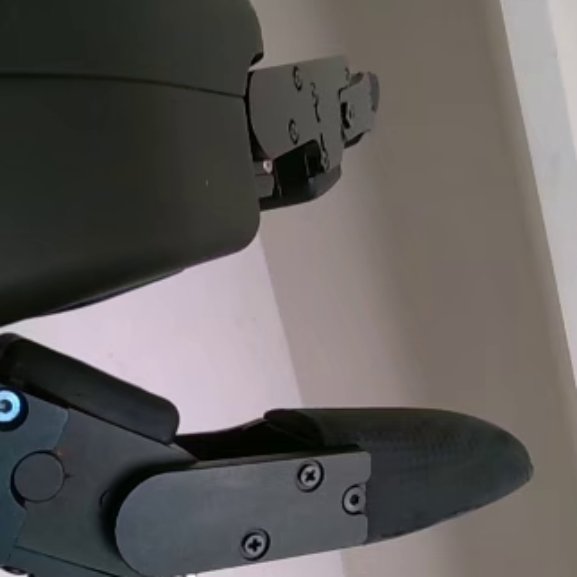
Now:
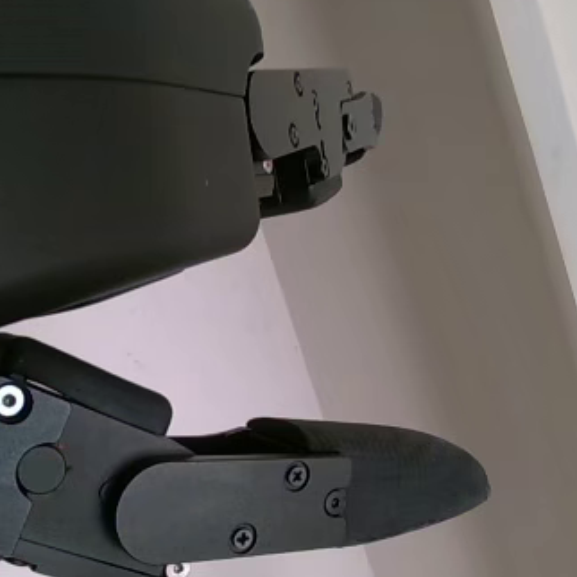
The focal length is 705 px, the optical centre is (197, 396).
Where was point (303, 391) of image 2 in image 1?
[286, 384]
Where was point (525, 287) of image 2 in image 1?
[513, 294]
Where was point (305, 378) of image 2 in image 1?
[289, 372]
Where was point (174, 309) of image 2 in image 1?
[158, 304]
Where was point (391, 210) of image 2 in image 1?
[384, 207]
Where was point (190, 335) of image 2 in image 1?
[173, 331]
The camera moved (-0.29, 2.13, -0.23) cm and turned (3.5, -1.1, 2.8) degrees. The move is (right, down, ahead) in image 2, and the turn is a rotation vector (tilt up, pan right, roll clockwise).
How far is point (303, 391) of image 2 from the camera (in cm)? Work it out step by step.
In image 1: (286, 384)
Lens distortion: small
Without the rotation = (286, 384) rotated by (-3.5, 1.1, -2.8) degrees = (300, 422)
Disparity in y = 422 - 391 = 31 px
Pixels from centre = 422 - 396 = 26 px
Depth = (focal length * move down - pixels from centre * move ahead) / disparity = (705 * 2.13 - 26 * (-0.23)) / 31 = (1501.65 - (-5.98)) / 31 = 1507.63 / 31 = 48.6 cm
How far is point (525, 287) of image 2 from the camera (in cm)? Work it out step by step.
In image 1: (513, 294)
Lens distortion: small
Without the rotation = (513, 294) rotated by (-3.5, 1.1, -2.8) degrees = (523, 321)
Disparity in y = 321 - 287 = 34 px
Pixels from centre = 321 - 396 = -75 px
Depth = (focal length * move down - pixels from centre * move ahead) / disparity = (705 * 2.13 - (-75) * (-0.23)) / 34 = (1501.65 - 17.25) / 34 = 1484.4 / 34 = 43.7 cm
